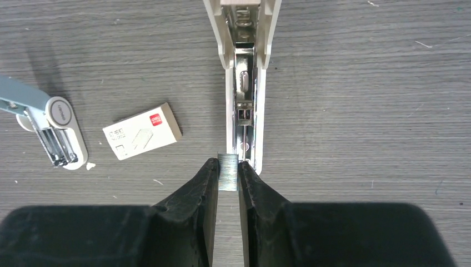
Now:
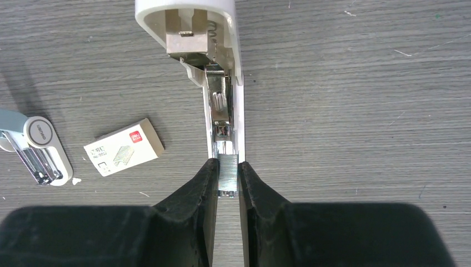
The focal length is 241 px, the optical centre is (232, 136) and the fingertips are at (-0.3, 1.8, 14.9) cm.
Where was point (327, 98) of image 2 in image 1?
[347, 87]
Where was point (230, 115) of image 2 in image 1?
[254, 99]
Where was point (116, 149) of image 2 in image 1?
[135, 131]
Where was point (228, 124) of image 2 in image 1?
[250, 107]
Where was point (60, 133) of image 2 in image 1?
[78, 116]
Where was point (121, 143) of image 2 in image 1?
[141, 125]
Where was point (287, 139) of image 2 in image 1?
[305, 129]
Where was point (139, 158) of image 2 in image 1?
[157, 142]
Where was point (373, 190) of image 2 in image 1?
[389, 184]
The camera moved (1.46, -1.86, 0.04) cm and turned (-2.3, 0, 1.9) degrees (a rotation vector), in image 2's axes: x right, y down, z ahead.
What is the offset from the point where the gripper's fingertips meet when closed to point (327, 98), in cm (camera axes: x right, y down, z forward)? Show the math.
In image 1: (347, 87)
Lens distortion: small
With the camera's turn undone = (347, 87) rotated by (2.3, 0, -1.9) degrees = (346, 73)
Disparity in y = 73 - 98 = -25 px
Pixels from centre = 73 - 136 = -63 px
Depth = (focal length × move down - pixels from centre × move ahead) / disparity = (241 × (-1.86) - (-63) × 0.04) / (-25) = (-448.26 - (-2.52)) / (-25) = -445.74 / (-25) = 17.8 cm
Right of the camera = (x - centre x) × depth / focal length = (327 - 232) × 17.8 / 241 = 7.0 cm
Down from the camera = (y - centre y) × depth / focal length = (98 - 136) × 17.8 / 241 = -2.8 cm
Offset = (right, down, depth) - fingertips = (7.0, -2.8, 17.8) - (-0.3, 1.8, 14.9) = (7.3, -4.6, 2.9) cm
Between the fingers? no
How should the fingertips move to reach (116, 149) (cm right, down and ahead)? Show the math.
In image 1: (135, 131)
Lens distortion: small
With the camera's turn undone = (135, 131) rotated by (2.3, 0, -1.9) degrees = (135, 125)
Disparity in y = 125 - 149 = -24 px
Pixels from centre = 125 - 136 = -11 px
Depth = (focal length × move down - pixels from centre × move ahead) / disparity = (241 × (-1.86) - (-11) × 0.04) / (-24) = (-448.26 - (-0.44)) / (-24) = -447.82 / (-24) = 18.7 cm
Right of the camera = (x - centre x) × depth / focal length = (116 - 232) × 18.7 / 241 = -9.0 cm
Down from the camera = (y - centre y) × depth / focal length = (149 - 136) × 18.7 / 241 = 1.0 cm
Offset = (right, down, depth) - fingertips = (-9.0, 1.0, 18.7) - (-0.3, 1.8, 14.9) = (-8.7, -0.8, 3.8) cm
Between the fingers? no
